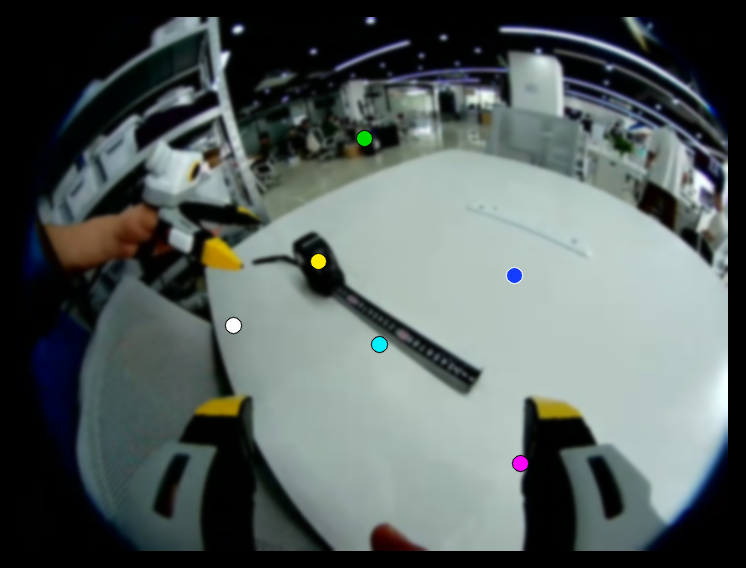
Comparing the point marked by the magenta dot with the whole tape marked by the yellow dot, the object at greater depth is the whole tape marked by the yellow dot.
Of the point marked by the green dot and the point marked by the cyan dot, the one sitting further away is the point marked by the green dot.
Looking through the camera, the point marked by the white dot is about 35 centimetres away.
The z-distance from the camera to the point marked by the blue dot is 33 centimetres.
